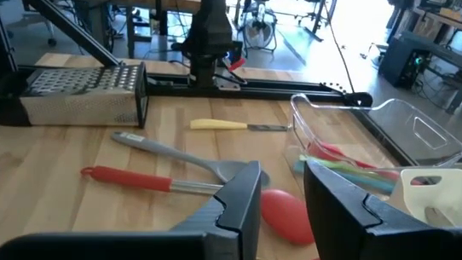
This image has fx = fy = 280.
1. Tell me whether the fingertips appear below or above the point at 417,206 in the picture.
above
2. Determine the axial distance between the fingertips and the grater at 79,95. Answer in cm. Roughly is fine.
33 centimetres
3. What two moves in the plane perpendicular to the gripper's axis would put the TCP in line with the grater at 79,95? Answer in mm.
298 millimetres left, 50 millimetres down
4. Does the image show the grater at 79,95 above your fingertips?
yes
